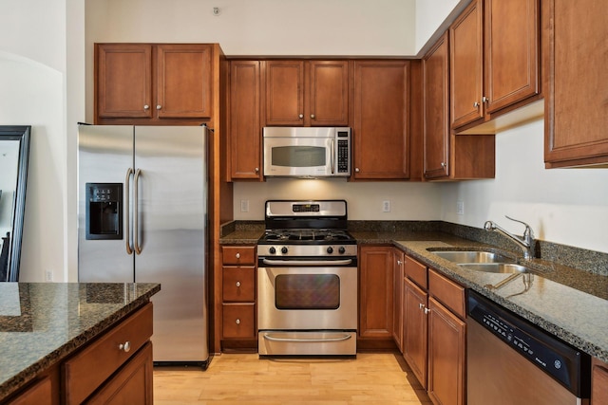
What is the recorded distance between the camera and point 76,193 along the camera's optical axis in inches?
107

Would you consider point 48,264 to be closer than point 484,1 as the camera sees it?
No

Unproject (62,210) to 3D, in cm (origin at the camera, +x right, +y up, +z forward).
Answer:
(-213, -7, 311)

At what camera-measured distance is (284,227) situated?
10.8ft

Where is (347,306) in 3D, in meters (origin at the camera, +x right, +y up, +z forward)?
(0.34, -0.81, 2.75)

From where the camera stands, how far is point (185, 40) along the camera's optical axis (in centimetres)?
307

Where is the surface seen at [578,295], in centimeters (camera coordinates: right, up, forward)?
(97, -33, 125)

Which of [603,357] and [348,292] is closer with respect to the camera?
[603,357]

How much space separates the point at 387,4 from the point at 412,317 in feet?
8.50

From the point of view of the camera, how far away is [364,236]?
299cm

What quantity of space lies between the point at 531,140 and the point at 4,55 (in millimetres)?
3820

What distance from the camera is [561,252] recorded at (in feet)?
5.87

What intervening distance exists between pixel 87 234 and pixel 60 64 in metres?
1.32

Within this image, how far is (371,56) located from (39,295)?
2.82 meters

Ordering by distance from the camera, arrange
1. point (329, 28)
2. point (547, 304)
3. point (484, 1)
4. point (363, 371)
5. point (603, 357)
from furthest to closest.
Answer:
point (329, 28) → point (363, 371) → point (484, 1) → point (547, 304) → point (603, 357)

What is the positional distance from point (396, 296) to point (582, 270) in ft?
4.22

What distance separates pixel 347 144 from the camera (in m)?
2.98

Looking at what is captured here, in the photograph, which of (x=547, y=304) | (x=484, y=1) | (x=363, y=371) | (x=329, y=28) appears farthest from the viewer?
(x=329, y=28)

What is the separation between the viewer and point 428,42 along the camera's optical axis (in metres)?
2.71

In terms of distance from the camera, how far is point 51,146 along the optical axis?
3092mm

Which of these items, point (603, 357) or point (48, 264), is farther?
point (48, 264)

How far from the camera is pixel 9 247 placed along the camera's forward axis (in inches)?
119

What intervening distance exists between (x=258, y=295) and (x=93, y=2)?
2720 millimetres
